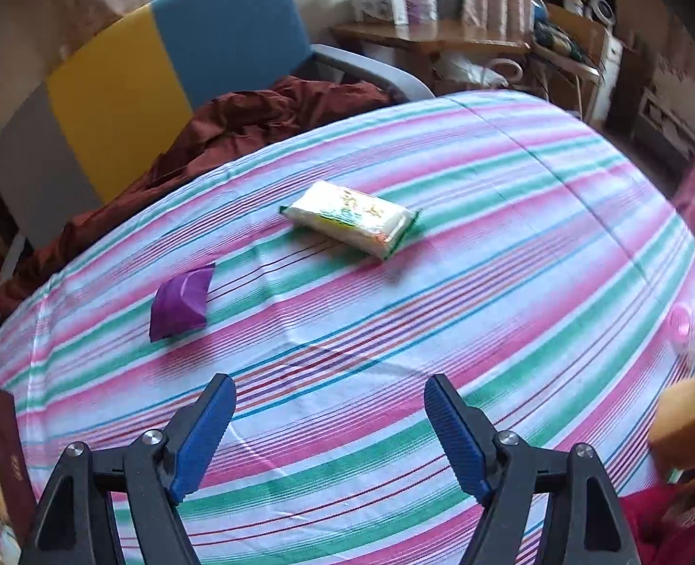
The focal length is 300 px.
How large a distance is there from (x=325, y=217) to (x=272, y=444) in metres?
0.170

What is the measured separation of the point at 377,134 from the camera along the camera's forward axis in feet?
1.067

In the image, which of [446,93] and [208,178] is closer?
[208,178]

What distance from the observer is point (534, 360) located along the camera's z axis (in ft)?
0.544

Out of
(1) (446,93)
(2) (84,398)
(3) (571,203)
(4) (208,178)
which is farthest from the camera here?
(1) (446,93)

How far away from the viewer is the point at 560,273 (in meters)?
0.198

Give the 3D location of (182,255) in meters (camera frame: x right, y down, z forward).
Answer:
(-0.162, -0.028, 0.258)

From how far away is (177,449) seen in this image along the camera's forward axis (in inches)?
2.43

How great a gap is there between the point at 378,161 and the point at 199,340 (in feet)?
0.801

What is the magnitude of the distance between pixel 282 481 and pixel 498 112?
19.56 inches

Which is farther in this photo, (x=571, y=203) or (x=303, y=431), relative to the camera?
(x=571, y=203)

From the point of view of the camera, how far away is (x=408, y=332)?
0.191 m

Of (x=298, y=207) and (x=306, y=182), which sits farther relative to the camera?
(x=306, y=182)

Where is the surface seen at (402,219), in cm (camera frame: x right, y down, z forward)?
(4.3, -4.9, 22.4)

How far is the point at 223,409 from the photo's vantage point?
0.094 metres

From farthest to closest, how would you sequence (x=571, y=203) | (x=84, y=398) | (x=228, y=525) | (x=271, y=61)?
(x=271, y=61) → (x=571, y=203) → (x=84, y=398) → (x=228, y=525)

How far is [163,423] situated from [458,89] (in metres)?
0.990

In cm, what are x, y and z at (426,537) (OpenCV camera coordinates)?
(4.8, 14.2, 11.6)

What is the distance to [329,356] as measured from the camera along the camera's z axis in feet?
0.622

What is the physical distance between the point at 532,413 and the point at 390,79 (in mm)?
563

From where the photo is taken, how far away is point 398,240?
221 millimetres

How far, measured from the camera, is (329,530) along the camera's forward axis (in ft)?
0.411

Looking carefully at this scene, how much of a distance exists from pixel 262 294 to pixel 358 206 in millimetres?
103
